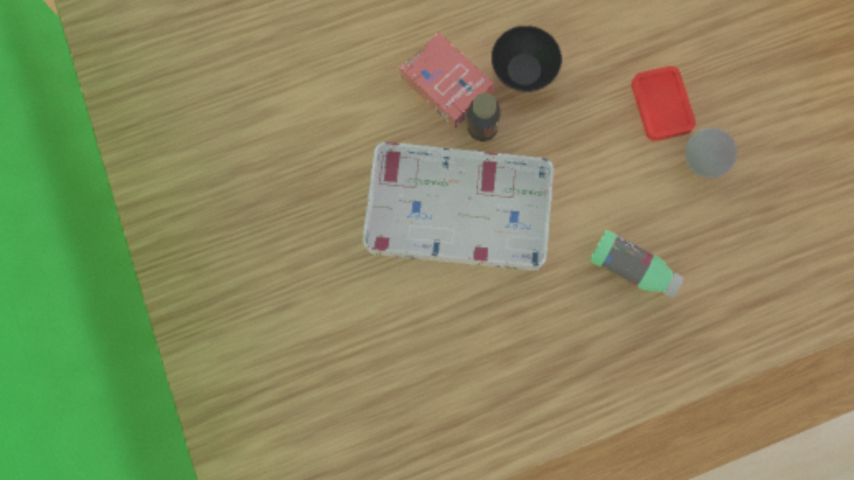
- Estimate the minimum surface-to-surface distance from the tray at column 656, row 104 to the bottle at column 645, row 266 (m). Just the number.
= 0.148
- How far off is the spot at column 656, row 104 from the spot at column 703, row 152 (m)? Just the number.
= 0.109
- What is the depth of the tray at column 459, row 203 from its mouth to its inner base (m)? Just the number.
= 0.028
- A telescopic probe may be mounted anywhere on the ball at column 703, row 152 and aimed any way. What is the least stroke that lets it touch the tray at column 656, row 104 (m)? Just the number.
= 0.012
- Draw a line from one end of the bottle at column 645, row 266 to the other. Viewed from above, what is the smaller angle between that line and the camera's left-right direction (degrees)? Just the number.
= 29
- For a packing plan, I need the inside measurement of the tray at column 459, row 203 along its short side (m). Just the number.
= 0.139
